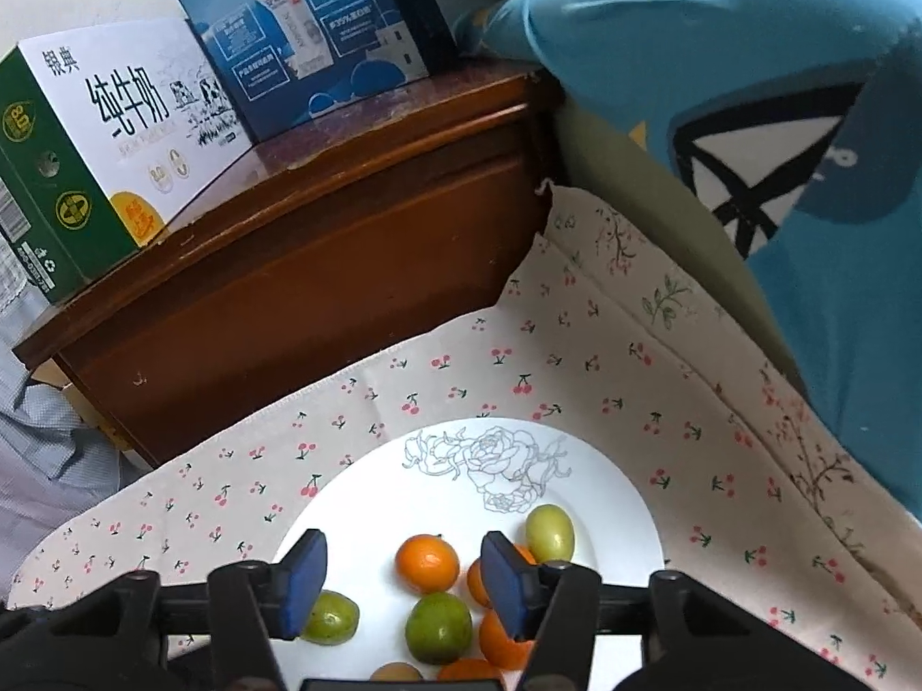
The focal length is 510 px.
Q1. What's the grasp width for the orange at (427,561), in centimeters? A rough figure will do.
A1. Around 3 cm.

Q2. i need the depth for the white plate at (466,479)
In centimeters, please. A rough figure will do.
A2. Around 28 cm.

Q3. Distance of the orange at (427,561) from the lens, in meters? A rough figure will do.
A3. Around 0.22 m.

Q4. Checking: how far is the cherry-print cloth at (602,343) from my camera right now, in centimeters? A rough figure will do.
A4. Around 29 cm.

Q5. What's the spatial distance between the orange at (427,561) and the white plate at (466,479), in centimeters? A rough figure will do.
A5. Around 7 cm.

